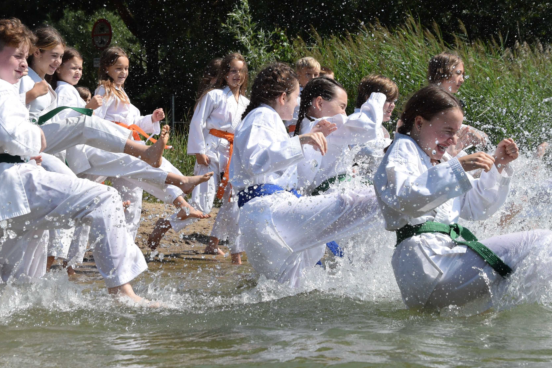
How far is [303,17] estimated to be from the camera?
870 inches

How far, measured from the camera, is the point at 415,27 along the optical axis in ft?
52.2

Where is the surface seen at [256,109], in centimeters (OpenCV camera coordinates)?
(-14, -54, 620)

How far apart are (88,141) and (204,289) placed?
4.94 ft

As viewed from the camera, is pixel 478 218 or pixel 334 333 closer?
pixel 334 333

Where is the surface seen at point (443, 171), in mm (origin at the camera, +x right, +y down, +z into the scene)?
(898, -65, 4655)

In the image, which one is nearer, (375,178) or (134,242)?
(375,178)

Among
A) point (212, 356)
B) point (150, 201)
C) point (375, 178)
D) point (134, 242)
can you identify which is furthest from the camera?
point (150, 201)

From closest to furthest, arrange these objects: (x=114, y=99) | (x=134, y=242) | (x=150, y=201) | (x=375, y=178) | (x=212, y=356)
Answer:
(x=212, y=356) → (x=375, y=178) → (x=134, y=242) → (x=114, y=99) → (x=150, y=201)

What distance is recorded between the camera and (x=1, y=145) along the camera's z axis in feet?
16.9

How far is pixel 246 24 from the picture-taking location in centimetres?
1733

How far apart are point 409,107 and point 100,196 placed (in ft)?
6.56

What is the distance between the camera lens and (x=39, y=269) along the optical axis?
5.96 meters

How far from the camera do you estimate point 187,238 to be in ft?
33.0

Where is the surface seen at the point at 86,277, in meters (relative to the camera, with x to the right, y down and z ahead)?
(-1.65, 0.81, 7.44)

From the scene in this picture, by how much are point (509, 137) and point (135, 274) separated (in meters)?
6.49

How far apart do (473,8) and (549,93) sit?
869 centimetres

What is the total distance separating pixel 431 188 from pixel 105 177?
12.1 ft

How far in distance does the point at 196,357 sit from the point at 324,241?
2177 millimetres

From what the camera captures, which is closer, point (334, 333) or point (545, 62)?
point (334, 333)

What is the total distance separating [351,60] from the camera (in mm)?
13784

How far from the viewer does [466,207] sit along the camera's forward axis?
5.64 m

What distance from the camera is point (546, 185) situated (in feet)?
23.7
